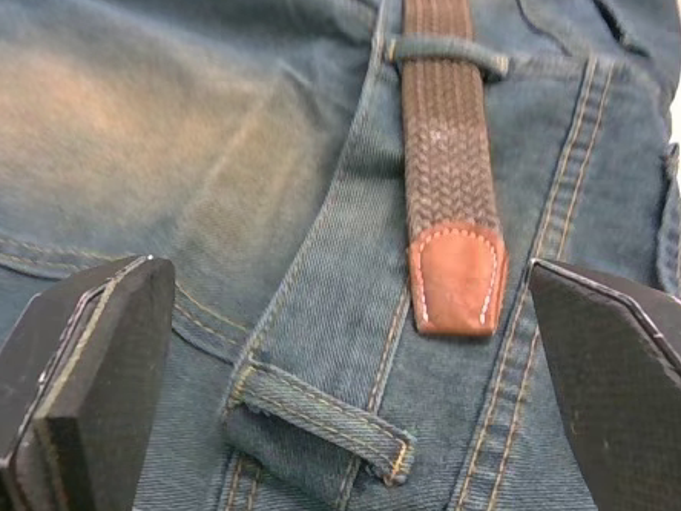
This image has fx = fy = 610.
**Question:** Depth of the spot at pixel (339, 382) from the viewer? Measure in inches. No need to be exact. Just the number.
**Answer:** 6

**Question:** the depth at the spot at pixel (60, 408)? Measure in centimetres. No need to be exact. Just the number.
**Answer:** 6

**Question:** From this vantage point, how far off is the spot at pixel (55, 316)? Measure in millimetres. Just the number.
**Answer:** 68

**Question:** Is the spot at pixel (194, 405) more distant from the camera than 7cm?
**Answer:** Yes

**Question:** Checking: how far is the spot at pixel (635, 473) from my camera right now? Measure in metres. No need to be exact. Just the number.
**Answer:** 0.07

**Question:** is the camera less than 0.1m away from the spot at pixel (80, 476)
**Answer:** Yes

